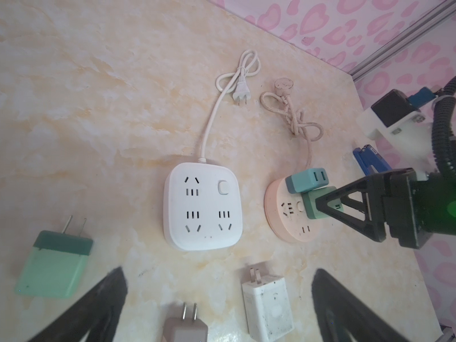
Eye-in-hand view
Q1. If the gripper ignored the item closer to the image's top edge, which of the white charger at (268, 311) or the plug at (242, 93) would it pick? Format: JSON
A1. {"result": "the white charger"}

Q2. Would the plug need a longer hook than the white charger to pull it in to the camera? Format: JSON
A2. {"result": "yes"}

